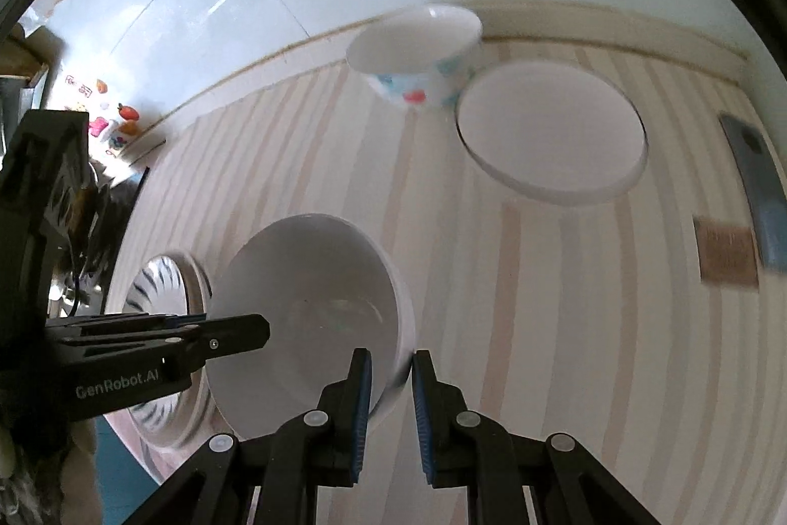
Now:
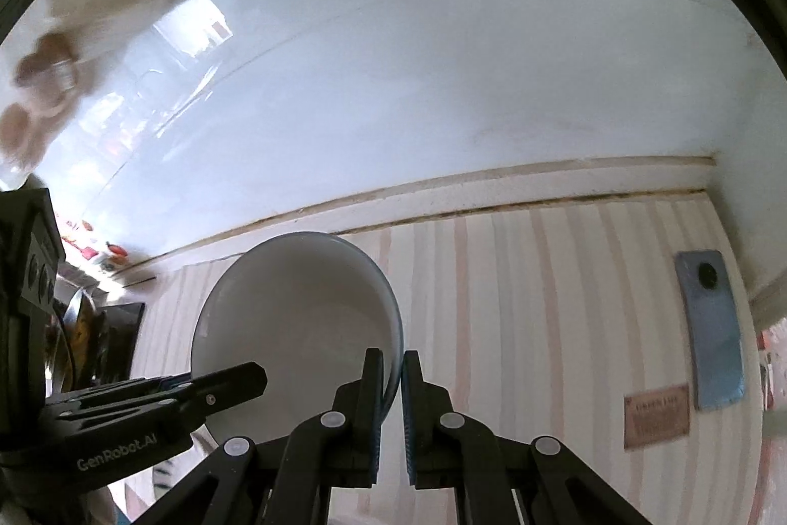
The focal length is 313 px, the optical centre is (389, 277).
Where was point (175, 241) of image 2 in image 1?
[192, 87]
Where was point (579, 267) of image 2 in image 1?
[627, 94]
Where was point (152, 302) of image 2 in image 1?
[156, 165]
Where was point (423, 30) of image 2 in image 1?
out of view
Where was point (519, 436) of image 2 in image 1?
[585, 239]
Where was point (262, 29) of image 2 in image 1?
out of view
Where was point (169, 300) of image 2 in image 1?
[175, 157]
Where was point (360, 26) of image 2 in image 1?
out of view
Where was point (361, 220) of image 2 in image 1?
hidden
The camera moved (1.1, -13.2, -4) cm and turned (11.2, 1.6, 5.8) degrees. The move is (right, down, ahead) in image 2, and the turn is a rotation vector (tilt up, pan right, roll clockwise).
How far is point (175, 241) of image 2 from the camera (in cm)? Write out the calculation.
In image 1: (192, 87)
Lens distortion: too large to triangulate
Depth by eye: about 42.6 cm
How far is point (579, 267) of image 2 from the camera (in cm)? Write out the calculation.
In image 1: (627, 94)
Lens distortion: too large to triangulate
Depth by eye: about 25.0 cm
